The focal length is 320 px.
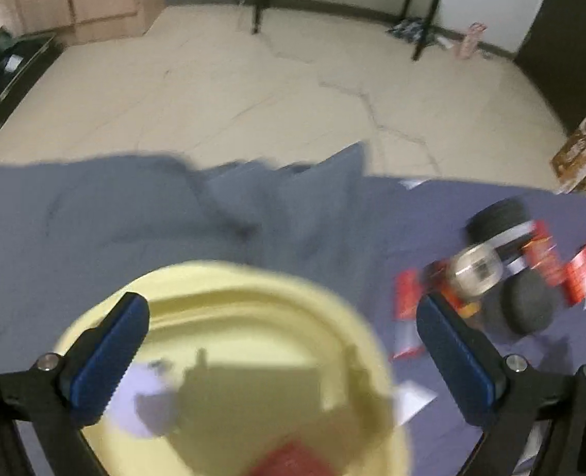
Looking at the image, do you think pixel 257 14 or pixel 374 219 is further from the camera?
pixel 257 14

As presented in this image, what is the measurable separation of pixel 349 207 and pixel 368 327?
109 millimetres

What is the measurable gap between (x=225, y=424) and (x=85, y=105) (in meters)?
1.193

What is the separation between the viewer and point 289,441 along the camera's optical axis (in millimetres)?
209

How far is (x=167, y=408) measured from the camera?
0.202 meters

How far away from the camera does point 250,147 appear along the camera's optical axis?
94.1 cm

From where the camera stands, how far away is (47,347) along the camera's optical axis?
7.94 inches

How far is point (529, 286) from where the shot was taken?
9.00 inches

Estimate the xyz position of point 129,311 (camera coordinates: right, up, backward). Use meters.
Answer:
(-0.054, -0.026, -0.092)

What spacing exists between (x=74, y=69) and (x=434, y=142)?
159.2 centimetres

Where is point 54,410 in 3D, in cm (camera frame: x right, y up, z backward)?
(-5.4, -4.3, -4.9)

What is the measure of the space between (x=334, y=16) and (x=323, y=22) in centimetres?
14.4

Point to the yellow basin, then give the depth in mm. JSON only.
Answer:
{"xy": [364, 332], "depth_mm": 220}

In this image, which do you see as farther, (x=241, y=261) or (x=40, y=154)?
(x=40, y=154)

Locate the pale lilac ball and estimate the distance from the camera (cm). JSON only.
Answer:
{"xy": [145, 401], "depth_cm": 19.4}

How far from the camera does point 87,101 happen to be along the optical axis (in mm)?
926

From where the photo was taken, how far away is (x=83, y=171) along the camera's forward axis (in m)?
0.268

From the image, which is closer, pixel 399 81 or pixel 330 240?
pixel 330 240

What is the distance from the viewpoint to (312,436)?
0.211 metres
